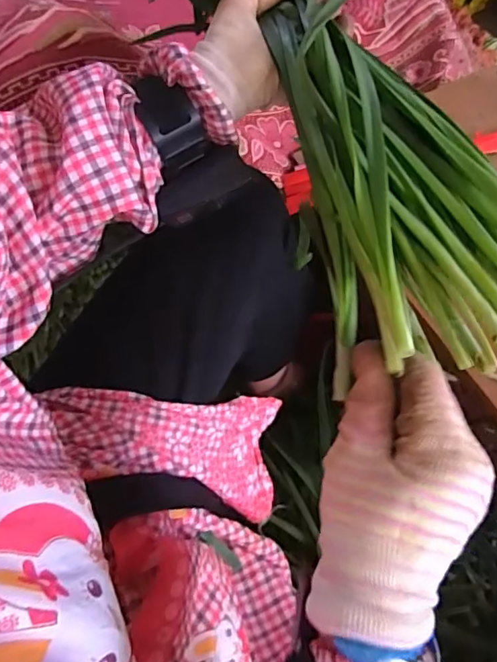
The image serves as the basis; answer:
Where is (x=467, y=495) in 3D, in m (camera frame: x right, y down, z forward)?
(0.098, 0.070, 0.237)

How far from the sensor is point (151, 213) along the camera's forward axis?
0.337 metres

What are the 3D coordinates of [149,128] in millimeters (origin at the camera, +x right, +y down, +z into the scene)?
(-65, -137, 334)

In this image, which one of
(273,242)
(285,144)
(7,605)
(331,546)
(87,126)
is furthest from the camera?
(285,144)

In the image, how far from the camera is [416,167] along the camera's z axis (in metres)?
0.307

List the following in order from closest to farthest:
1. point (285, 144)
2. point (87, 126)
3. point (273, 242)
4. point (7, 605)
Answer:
point (7, 605) → point (87, 126) → point (273, 242) → point (285, 144)

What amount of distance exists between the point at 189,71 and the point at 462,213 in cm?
19.6

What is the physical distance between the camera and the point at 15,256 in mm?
323

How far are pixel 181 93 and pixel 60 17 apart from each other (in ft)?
0.851

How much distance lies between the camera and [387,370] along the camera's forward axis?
0.846 ft

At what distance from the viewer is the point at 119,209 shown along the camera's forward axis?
318 millimetres

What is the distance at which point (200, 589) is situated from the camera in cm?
39.8

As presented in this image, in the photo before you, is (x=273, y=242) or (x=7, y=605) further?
(x=273, y=242)

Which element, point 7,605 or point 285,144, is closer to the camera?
point 7,605

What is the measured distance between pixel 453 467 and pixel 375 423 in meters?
0.039

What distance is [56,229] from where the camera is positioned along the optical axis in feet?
1.087

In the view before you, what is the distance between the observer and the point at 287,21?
0.366 m

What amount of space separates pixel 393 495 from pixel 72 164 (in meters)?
0.245

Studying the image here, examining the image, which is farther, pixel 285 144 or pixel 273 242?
pixel 285 144

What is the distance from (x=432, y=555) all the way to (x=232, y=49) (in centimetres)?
32.3

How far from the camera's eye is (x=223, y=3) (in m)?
0.359

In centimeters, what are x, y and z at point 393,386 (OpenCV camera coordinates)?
(7.2, 2.4, 25.6)

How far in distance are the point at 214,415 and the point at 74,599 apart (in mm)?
224
